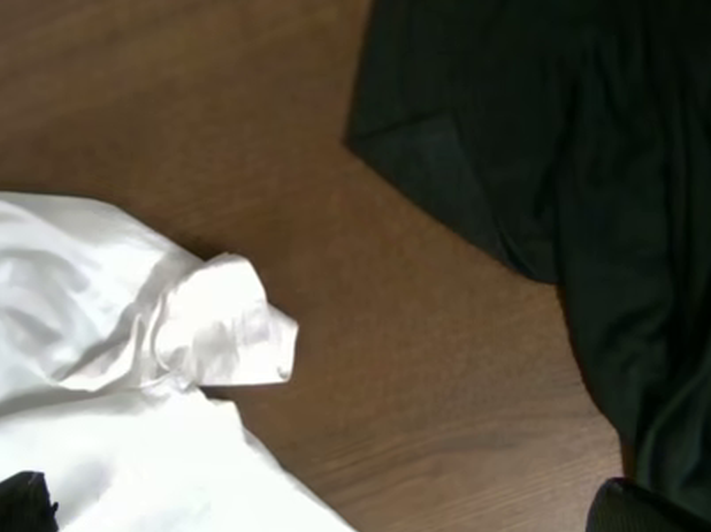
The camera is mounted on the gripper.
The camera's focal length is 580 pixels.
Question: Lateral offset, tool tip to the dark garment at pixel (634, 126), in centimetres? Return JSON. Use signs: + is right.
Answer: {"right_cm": 17.6}

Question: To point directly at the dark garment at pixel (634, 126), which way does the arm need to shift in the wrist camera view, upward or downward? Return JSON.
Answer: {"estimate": "up"}

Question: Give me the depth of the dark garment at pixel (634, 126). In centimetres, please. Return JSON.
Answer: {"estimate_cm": 32.3}

